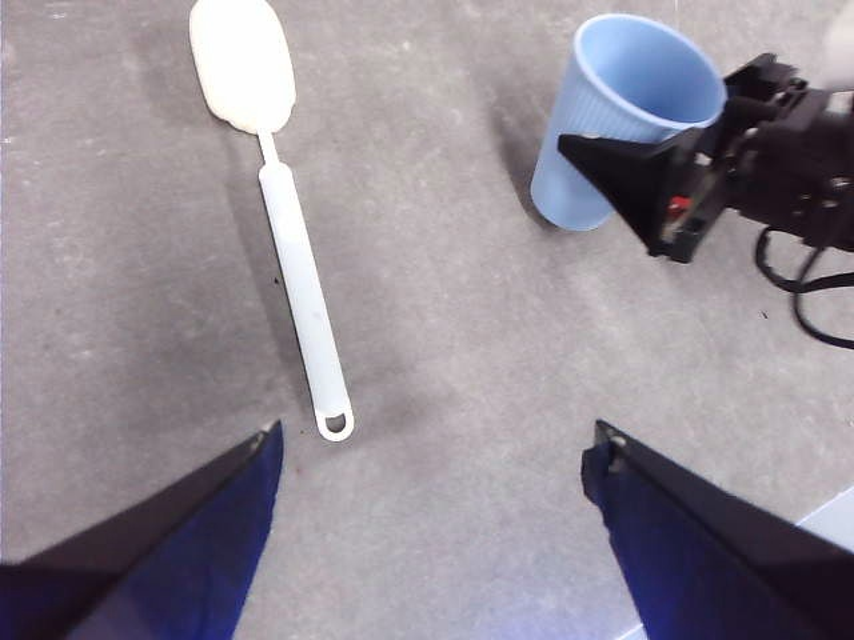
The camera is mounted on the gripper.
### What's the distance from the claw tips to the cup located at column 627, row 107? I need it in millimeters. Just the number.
239

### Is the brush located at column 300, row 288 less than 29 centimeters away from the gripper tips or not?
yep

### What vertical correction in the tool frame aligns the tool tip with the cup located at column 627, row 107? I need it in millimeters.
up: 65

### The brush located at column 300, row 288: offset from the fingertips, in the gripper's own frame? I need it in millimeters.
left: 76, down: 30 and forward: 207

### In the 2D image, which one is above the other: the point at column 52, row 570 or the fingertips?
the fingertips

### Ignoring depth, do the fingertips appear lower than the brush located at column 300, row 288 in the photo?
yep

